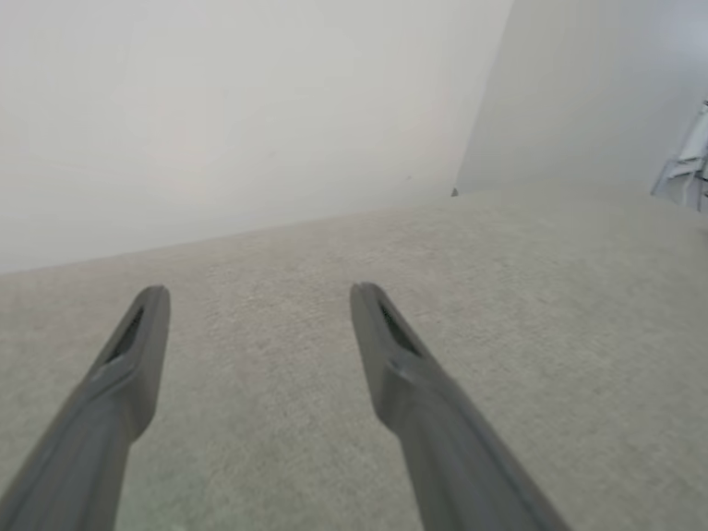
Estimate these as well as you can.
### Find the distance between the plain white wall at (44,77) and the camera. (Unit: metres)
0.301m

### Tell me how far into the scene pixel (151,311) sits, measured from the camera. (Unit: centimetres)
8.8cm

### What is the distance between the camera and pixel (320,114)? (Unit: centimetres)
50.0cm

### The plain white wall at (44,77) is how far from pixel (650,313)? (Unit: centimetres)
43.2cm

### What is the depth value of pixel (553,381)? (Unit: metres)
0.224m

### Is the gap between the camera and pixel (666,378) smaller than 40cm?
yep

